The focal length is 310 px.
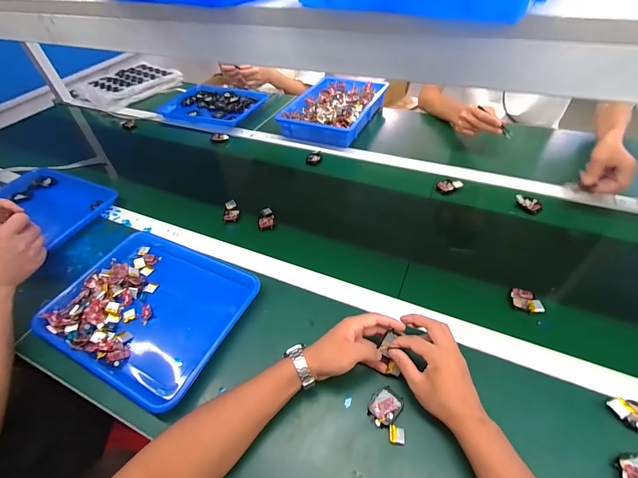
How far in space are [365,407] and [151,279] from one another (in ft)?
1.475

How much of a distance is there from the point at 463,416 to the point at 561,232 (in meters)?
0.895

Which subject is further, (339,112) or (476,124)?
(339,112)

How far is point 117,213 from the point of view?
73.5cm

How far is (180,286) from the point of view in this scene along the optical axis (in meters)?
0.591

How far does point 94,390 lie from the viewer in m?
0.647

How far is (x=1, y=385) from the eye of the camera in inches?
19.30

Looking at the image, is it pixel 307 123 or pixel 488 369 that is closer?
pixel 488 369

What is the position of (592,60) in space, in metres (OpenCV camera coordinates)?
(0.214, -0.140, 0.245)

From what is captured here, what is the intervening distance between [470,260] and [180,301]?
101.1 cm

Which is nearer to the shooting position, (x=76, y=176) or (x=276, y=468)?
(x=276, y=468)

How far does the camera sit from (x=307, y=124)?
889 mm

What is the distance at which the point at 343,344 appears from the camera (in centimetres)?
41.7

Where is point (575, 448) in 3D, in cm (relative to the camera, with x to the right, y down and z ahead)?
(31.7, 26.0, 38.6)

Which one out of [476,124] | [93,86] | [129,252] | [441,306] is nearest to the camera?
[441,306]

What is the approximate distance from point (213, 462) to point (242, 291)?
25.0 centimetres

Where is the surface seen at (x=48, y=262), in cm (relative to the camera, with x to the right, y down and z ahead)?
(-54.4, 4.7, 62.9)

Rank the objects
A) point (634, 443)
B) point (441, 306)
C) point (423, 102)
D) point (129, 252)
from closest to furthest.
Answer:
point (634, 443)
point (441, 306)
point (129, 252)
point (423, 102)

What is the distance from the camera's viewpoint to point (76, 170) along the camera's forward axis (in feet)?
2.960

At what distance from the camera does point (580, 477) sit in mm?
371

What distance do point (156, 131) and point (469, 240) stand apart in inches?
45.04

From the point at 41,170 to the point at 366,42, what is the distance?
0.966 metres

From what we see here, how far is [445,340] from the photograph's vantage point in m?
0.414
